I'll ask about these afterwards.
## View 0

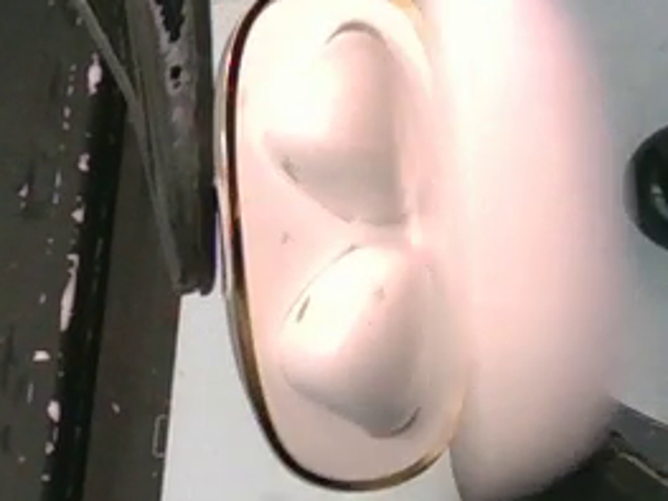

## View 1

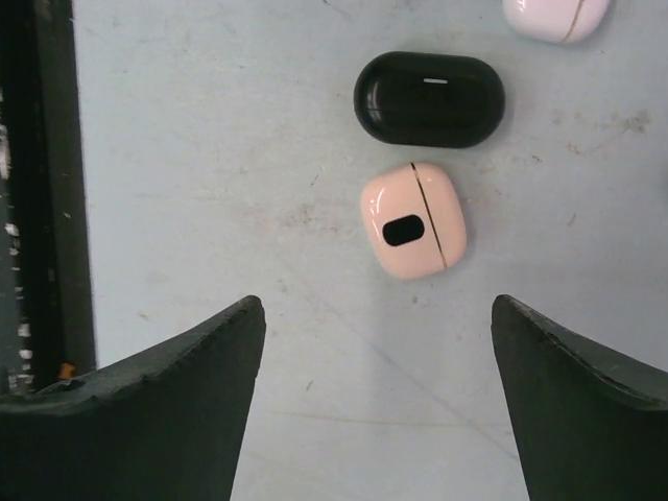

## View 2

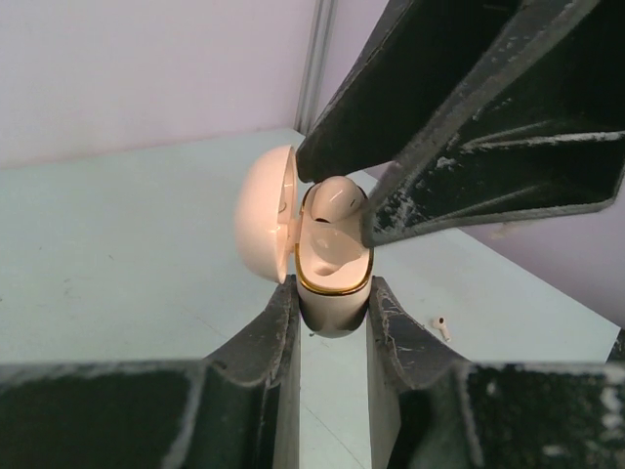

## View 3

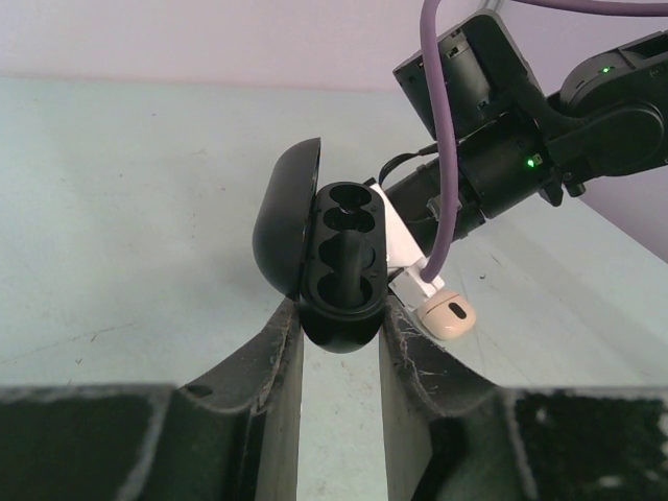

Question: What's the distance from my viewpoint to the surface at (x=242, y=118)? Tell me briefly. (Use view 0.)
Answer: About 11.1 centimetres.

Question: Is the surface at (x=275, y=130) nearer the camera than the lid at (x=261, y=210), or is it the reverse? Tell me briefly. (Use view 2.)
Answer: The lid at (x=261, y=210), it seems.

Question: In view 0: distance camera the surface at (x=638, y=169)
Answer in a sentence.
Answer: Its depth is about 33.0 centimetres.

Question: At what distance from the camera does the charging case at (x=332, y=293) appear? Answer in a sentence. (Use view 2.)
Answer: I'd say 11.2 centimetres.

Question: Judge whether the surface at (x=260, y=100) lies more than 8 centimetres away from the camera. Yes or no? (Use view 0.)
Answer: Yes.

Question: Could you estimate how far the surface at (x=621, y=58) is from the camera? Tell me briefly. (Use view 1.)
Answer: Around 19.8 centimetres.

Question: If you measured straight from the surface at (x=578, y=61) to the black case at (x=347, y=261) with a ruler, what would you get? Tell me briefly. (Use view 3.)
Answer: approx 80.9 centimetres

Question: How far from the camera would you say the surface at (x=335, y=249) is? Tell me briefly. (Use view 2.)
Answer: Roughly 11.9 centimetres from the viewpoint.

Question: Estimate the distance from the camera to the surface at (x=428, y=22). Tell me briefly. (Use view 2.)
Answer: Roughly 13.0 centimetres.

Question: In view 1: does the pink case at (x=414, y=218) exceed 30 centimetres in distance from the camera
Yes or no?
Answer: No.

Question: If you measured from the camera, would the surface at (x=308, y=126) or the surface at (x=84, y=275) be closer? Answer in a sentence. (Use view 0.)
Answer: It's the surface at (x=308, y=126).

